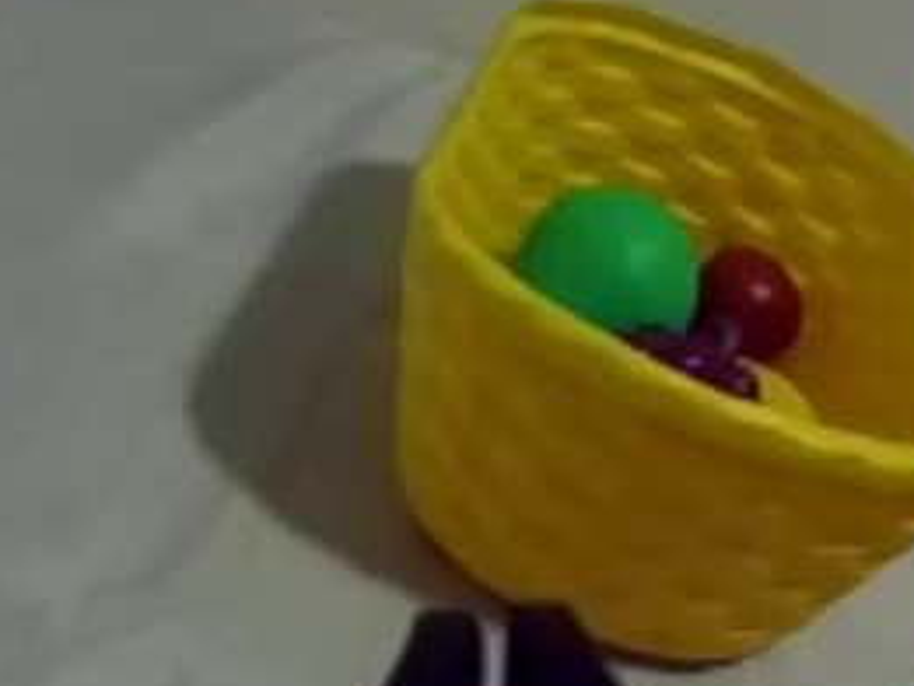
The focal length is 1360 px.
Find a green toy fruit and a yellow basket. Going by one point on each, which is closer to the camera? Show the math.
Green toy fruit: pixel (604, 253), depth ≈ 46.1 cm
Yellow basket: pixel (639, 498), depth ≈ 36.4 cm
Comparison: 36.4 < 46.1
Closer: yellow basket
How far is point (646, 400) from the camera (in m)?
0.34
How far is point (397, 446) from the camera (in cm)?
42.1
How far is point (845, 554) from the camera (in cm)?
37.8
